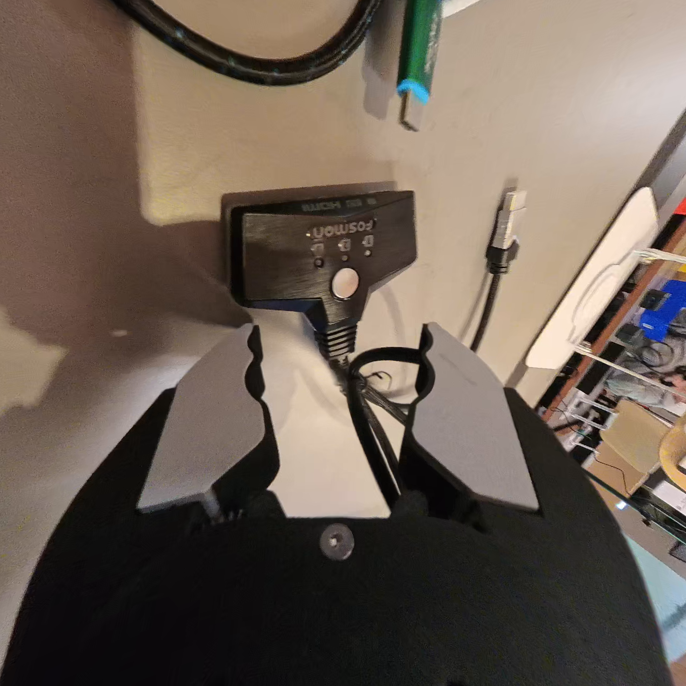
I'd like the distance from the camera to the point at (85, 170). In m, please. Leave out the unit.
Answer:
0.089
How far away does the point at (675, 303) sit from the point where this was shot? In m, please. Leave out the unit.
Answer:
1.281
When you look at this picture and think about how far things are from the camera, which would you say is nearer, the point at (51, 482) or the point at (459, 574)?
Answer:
point at (459, 574)
